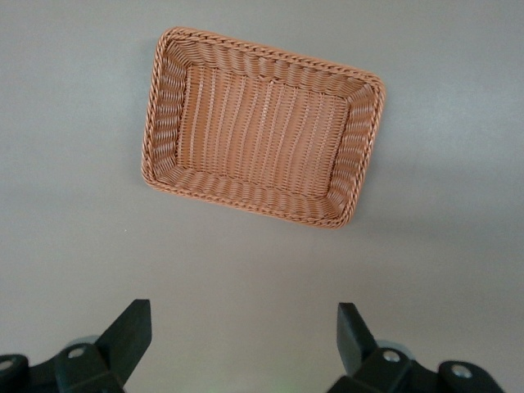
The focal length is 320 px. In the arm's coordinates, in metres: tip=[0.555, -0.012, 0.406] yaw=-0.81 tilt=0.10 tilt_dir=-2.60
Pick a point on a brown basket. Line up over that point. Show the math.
Brown basket: pixel (264, 130)
Where the gripper would land: (263, 193)
Error right in the image ≈ 0.004 m
Error up in the image ≈ 0.107 m
Image right, in the arm's axes = (cos(yaw), sin(yaw)) = (cos(-0.81), sin(-0.81)) = (0.689, -0.724)
Image up, in the arm's axes = (-sin(yaw), cos(yaw)) = (0.724, 0.689)
Move = error right × image right + error up × image up = 0.004 × (0.689, -0.724) + 0.107 × (0.724, 0.689) = (0.080, 0.071) m
Goal = tip + move = (0.555, -0.012) + (0.080, 0.071) = (0.635, 0.059) m
Distance to move = √(0.080² + 0.071²) = 0.107 m
Lined up before moving (within 0.02 m)? 0.107 ≥ 0.02, so no
